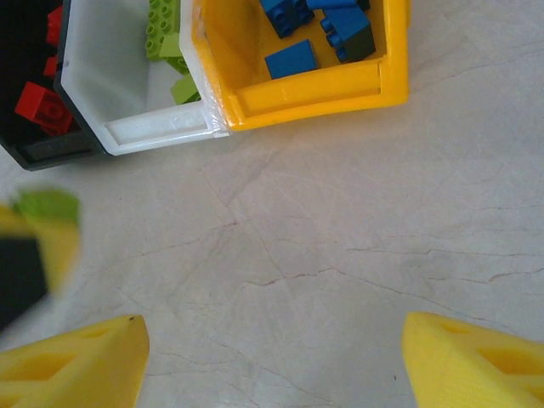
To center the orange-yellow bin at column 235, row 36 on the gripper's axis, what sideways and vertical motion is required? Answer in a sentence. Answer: The planar move that aligns the end effector with the orange-yellow bin at column 235, row 36 is 2.6 cm to the left and 7.6 cm up.
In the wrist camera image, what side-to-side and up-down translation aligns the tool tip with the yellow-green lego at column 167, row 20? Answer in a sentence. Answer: In the wrist camera view, aligning the jaws with the yellow-green lego at column 167, row 20 takes a move of 9.8 cm to the left and 9.0 cm up.
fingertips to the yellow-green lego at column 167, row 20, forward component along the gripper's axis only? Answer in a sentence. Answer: The remaining forward travel before the fingers are even with the yellow-green lego at column 167, row 20 is 28.6 cm.
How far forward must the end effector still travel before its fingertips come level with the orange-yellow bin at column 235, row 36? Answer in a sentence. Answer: Moving straight along its axis, the tool tip reaches the level of the orange-yellow bin at column 235, row 36 after 19.7 cm.
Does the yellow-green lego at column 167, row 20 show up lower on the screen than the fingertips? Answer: No.
